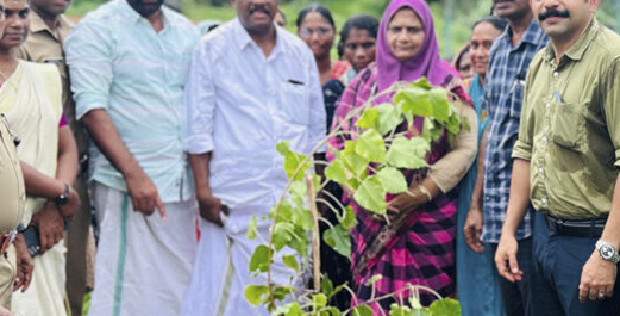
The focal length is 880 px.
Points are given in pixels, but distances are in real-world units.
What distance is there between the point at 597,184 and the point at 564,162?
153mm

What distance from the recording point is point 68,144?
14.3 ft

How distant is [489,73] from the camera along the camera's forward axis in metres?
4.22

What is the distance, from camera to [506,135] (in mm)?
3967

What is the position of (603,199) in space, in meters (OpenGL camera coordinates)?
(1.12, -0.16, -3.25)

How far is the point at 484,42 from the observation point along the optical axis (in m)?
4.66

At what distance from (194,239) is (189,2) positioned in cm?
1842

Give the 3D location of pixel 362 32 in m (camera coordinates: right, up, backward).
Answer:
(0.34, 0.78, -5.54)

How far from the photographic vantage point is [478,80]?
464cm

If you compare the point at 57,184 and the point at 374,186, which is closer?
the point at 374,186

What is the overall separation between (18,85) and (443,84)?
1957mm

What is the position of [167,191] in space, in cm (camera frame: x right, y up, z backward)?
(-73, -18, -468)

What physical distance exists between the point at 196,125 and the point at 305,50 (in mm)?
752

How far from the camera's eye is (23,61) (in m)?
4.19

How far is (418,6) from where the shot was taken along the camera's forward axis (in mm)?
4472

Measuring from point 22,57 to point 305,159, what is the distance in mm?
2022

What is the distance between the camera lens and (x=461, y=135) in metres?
4.34

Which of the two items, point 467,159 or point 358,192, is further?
point 467,159

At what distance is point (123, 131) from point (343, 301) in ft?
4.97

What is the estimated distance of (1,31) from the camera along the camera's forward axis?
346 centimetres

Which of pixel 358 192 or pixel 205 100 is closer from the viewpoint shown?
pixel 358 192

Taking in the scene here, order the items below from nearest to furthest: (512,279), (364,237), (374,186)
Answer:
1. (374,186)
2. (512,279)
3. (364,237)

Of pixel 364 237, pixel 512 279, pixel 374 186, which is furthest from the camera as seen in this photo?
pixel 364 237
